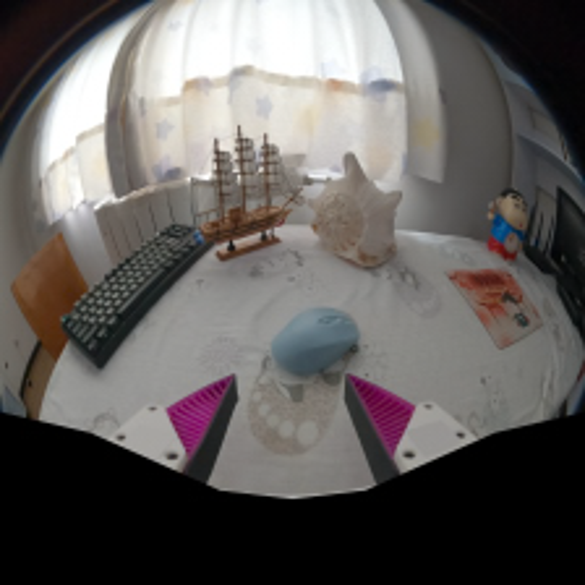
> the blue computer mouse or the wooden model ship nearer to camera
The blue computer mouse.
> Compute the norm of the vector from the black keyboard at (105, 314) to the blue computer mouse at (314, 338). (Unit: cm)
28.1 centimeters.
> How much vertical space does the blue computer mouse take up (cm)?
3.4 centimeters.
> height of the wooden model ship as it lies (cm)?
19.2 centimeters.
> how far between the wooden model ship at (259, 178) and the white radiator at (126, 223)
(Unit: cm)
63.3 centimeters.
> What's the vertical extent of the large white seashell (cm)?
15.3 centimeters.
